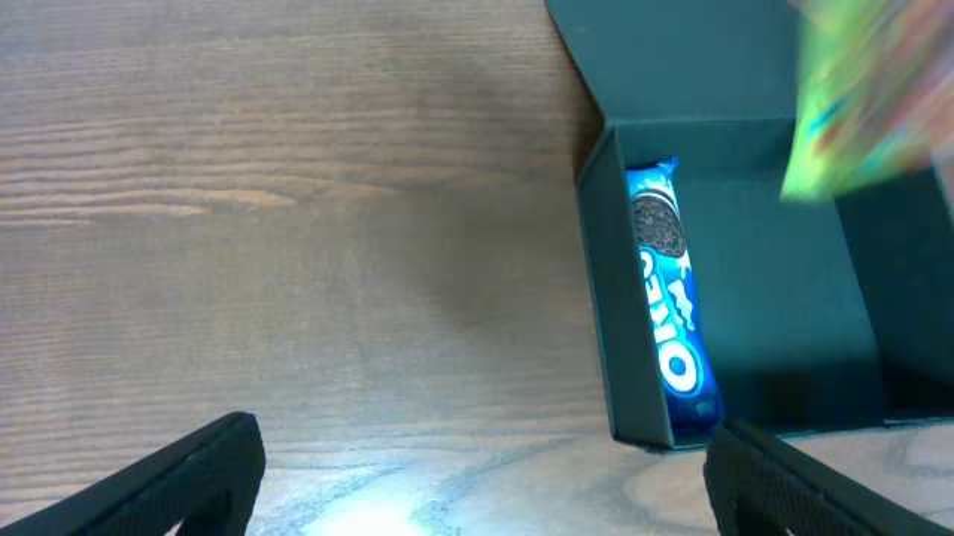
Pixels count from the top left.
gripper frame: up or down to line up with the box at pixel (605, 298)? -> down
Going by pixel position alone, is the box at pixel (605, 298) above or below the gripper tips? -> above
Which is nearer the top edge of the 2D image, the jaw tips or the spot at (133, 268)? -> the spot at (133, 268)
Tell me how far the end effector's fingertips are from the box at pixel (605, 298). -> 233 millimetres
